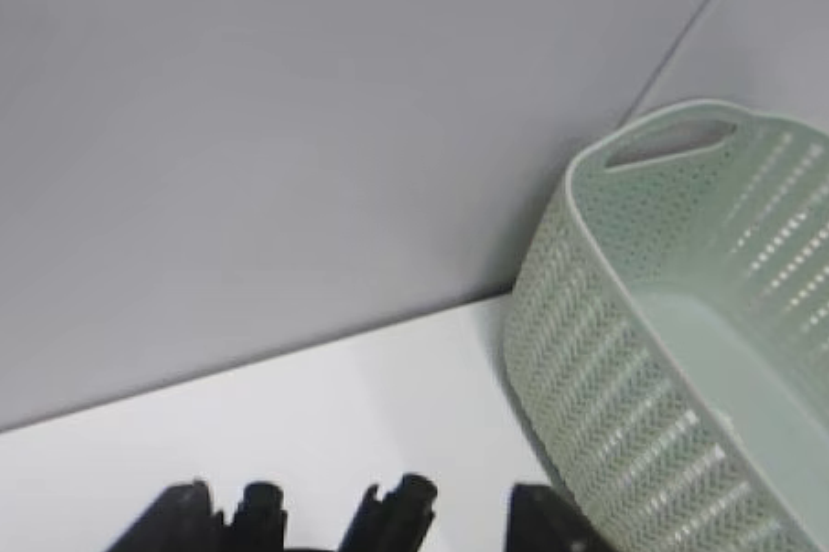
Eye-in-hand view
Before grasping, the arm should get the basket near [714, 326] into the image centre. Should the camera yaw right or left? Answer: Right.
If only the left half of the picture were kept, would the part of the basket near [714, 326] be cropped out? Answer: Yes.
